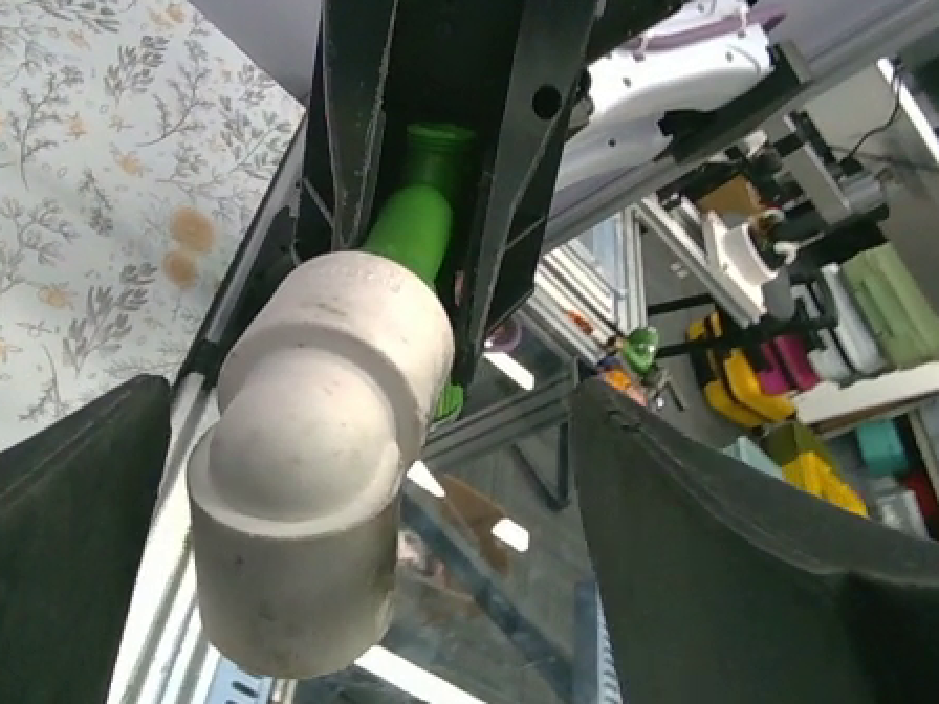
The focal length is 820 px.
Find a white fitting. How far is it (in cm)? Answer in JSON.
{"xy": [330, 386], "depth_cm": 12.2}
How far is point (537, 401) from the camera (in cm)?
86.6
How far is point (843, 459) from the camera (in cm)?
392.1
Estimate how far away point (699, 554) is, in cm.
8.3
